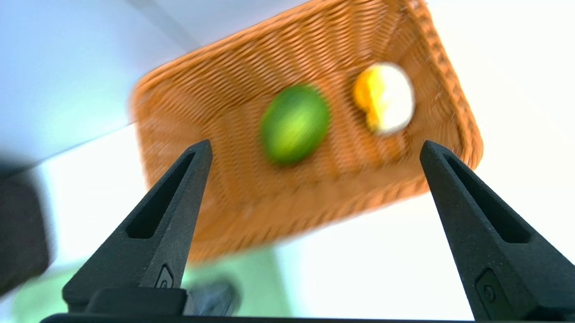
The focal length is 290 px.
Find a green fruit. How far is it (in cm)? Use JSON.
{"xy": [296, 115], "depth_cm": 27.2}
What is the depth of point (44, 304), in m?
0.396
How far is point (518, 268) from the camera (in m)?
0.068
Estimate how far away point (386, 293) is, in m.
0.304
